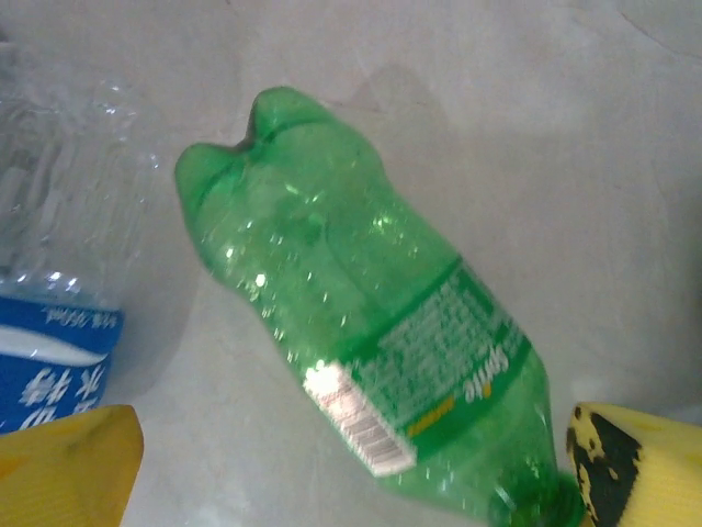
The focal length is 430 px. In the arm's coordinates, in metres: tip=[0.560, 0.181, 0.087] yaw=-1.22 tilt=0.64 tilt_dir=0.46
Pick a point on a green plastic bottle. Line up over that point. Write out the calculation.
Green plastic bottle: at (425, 376)
Going straight down, the gripper lands at: (356, 417)
Offset right in the picture ≈ 0.016 m
Offset up in the picture ≈ 0.010 m
Picture right, in the arm's axes = (cos(yaw), sin(yaw)) = (cos(-1.22), sin(-1.22)) = (0.344, -0.939)
Picture up, in the arm's axes = (-sin(yaw), cos(yaw)) = (0.939, 0.344)
Move = offset right × picture right + offset up × picture up = 0.016 × (0.344, -0.939) + 0.010 × (0.939, 0.344) = (0.015, -0.012) m
Target = tip + move = (0.560, 0.181) + (0.015, -0.012) = (0.575, 0.169) m
Distance to move = √(0.015² + (-0.012)²) = 0.019 m
Lined up before moving (within 0.02 m)? 0.019 < 0.02, so yes
